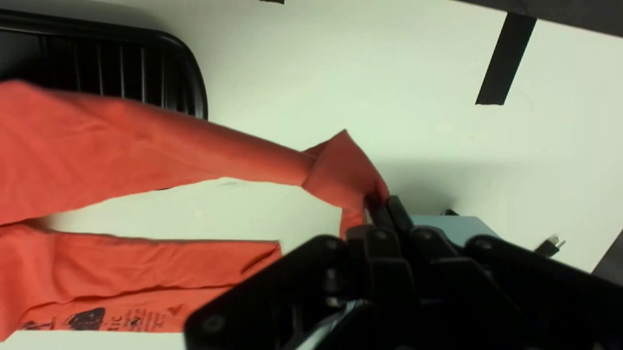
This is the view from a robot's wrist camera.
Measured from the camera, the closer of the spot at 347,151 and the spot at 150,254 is the spot at 347,151.
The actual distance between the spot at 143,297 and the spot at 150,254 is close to 59 mm.
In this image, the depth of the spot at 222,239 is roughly 455 mm.
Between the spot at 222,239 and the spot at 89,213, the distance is 149 mm.
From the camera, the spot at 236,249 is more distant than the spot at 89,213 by 81 mm.
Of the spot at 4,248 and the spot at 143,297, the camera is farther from the spot at 143,297.
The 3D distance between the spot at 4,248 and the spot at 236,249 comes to 231 mm.
